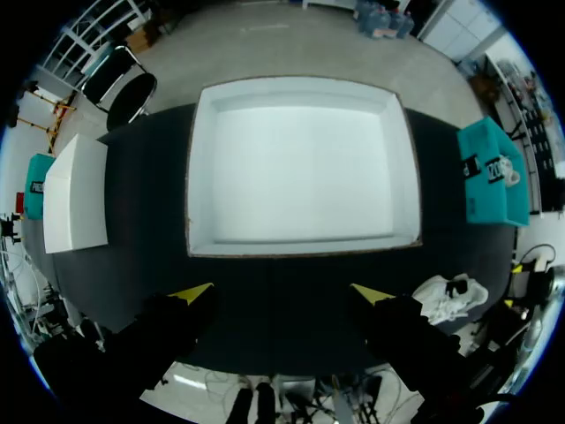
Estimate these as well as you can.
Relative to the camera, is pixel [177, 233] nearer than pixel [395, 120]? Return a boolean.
false
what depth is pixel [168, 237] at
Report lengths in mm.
approximately 348 mm
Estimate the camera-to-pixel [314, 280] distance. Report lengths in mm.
approximately 348 mm
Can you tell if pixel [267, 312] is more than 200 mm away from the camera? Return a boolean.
true
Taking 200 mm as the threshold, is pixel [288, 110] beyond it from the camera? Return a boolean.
true
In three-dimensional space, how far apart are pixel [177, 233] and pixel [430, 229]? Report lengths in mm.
approximately 577 mm
